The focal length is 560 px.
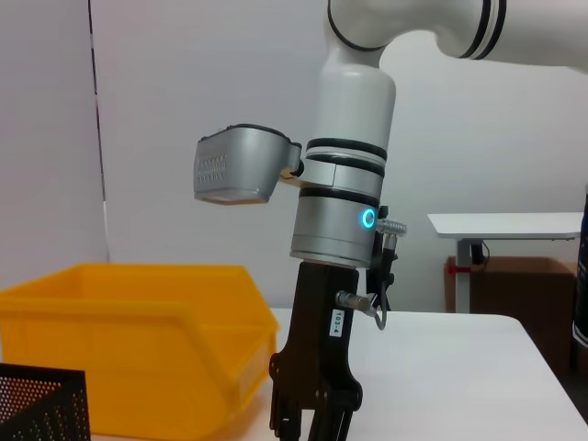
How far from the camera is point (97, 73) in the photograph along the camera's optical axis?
0.827 meters

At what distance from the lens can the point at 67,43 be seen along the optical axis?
0.763m

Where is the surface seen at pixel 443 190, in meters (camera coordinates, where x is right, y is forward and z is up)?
(0.725, 2.621, 0.151)

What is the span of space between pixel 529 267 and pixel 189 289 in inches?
83.47

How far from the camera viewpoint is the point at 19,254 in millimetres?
666

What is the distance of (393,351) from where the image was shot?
2.060ft

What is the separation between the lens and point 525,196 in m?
2.563

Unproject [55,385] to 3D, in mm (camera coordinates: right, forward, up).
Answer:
(-135, 328, -94)

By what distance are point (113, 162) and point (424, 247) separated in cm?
206.4

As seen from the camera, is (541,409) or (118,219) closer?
(541,409)

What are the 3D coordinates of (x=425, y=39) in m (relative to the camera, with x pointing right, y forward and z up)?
(0.622, 2.545, 0.827)

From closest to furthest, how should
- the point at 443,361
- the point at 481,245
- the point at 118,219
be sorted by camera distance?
the point at 443,361 < the point at 118,219 < the point at 481,245

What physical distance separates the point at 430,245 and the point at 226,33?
2.062 m

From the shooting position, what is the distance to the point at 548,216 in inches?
89.08

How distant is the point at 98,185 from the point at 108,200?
0.029 meters

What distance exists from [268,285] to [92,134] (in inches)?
13.35

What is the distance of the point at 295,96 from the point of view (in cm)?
79.4

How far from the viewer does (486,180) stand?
101.60 inches

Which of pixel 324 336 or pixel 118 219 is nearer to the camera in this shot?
pixel 324 336

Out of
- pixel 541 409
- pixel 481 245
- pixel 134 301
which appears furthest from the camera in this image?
pixel 481 245

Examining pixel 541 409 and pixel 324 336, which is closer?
pixel 324 336

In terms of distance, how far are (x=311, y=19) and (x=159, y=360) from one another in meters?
0.535

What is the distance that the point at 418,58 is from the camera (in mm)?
2560
